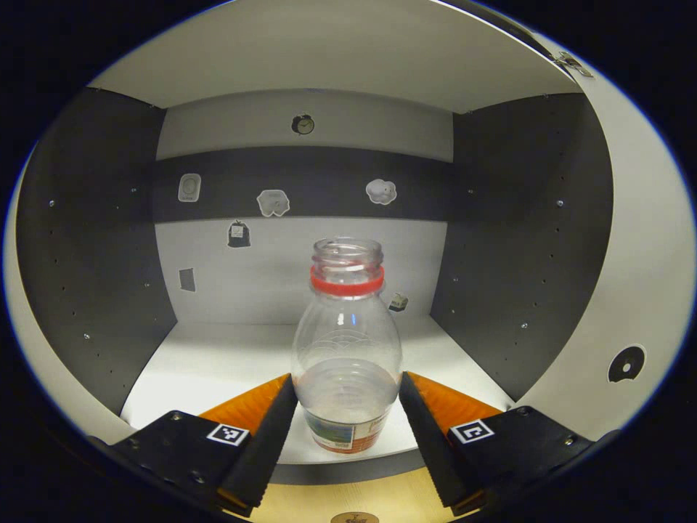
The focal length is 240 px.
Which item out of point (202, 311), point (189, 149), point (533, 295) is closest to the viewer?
point (533, 295)

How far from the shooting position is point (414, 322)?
0.431 metres

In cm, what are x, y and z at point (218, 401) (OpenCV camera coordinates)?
(-16.4, 19.9, 20.8)

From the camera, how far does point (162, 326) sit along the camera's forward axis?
0.960 feet

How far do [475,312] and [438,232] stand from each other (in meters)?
0.172

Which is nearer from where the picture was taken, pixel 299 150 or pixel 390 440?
pixel 390 440

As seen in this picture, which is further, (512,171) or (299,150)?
(299,150)

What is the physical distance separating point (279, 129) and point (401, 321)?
1.448ft

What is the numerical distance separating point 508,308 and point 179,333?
531 millimetres

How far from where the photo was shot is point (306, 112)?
28.2 cm

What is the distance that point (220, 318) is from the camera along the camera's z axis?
0.374m

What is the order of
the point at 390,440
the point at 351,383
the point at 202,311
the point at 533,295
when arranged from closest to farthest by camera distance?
the point at 351,383
the point at 390,440
the point at 533,295
the point at 202,311

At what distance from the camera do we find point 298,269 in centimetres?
37.1

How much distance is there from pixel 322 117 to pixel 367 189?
0.152 m

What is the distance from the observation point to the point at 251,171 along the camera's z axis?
0.301m

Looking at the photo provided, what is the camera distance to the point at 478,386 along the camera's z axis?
0.249m

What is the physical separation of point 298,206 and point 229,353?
11.06 inches

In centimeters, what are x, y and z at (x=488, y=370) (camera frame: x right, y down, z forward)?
(21.1, 18.5, 26.7)

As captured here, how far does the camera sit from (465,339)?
33.5 centimetres

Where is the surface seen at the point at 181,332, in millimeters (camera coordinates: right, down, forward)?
(-306, 145, 327)

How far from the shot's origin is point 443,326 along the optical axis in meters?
0.404

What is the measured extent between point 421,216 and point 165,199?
0.436 m
